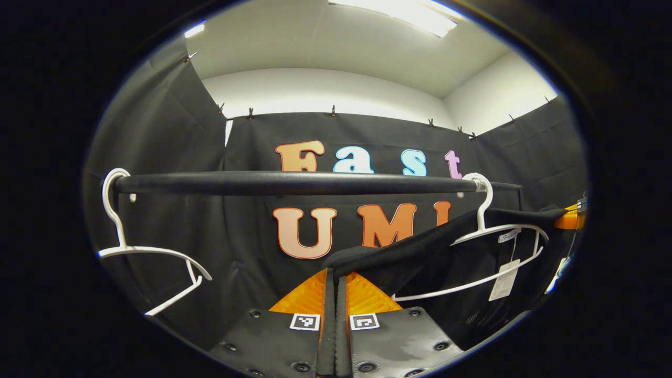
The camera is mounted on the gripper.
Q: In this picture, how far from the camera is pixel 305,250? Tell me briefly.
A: It's about 31.0 in away.
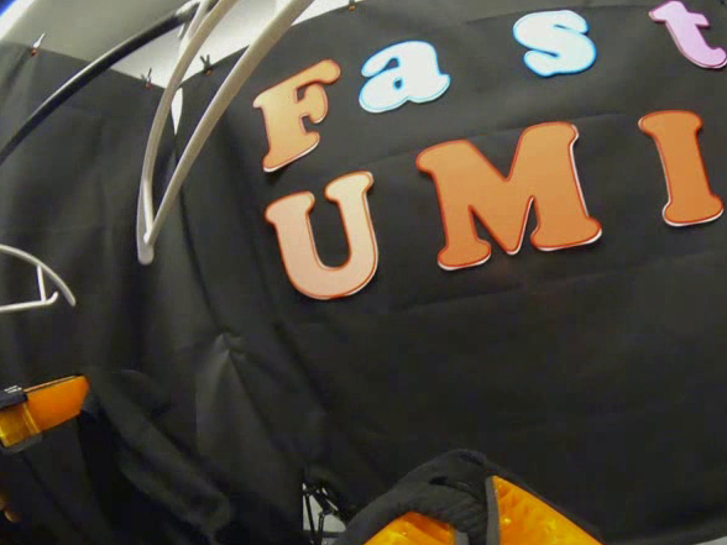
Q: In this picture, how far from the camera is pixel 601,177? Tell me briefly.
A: It's about 29.5 in away.
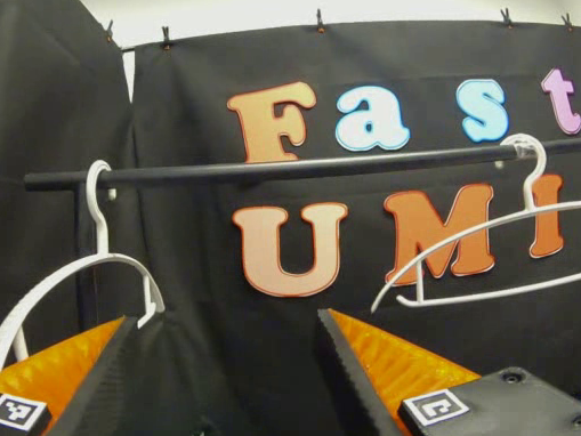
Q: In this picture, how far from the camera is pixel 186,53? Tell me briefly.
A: It's about 44.6 in away.
